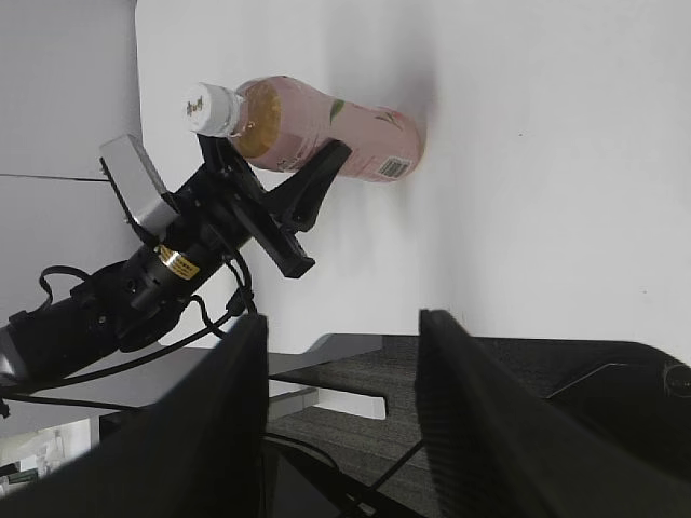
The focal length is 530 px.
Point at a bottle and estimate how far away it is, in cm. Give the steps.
Pixel: (324, 127)
Edge pixels: (288, 171), (315, 88)
Apparent span = √((315 - 288)² + (171 - 88)²) = 87 px
True span ≈ 6.1 cm
Distance from the camera = focal length · true span / apparent span = 530 · 6.1 / 87 = 37.2 cm
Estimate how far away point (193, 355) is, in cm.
98.4
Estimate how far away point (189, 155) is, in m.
0.80
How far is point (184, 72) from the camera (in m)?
0.81
